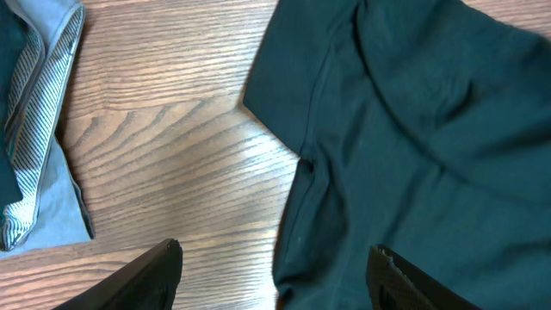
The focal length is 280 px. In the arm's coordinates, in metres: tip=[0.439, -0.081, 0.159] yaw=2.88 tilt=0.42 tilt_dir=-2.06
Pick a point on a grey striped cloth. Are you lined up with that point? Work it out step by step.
Grey striped cloth: at (34, 129)
Going straight down, the gripper lands at: (257, 182)
Gap right in the picture ≈ -0.165 m
Gap up in the picture ≈ 0.045 m
Picture right, in the arm's axes = (cos(yaw), sin(yaw)) = (cos(2.88), sin(2.88)) = (-0.966, 0.259)
Picture up, in the arm's axes = (-sin(yaw), cos(yaw)) = (-0.259, -0.966)
Move = gap right · picture right + gap up · picture up = -0.165 · (-0.966, 0.259) + 0.045 · (-0.259, -0.966) = (0.148, -0.086) m
New position = tip + move = (0.439, -0.081) + (0.148, -0.086) = (0.587, -0.167) m
Length of the move = √(0.148² + (-0.086)²) = 0.171 m
Lined up (within 0.02 m)? 0.171 ≥ 0.02, so no
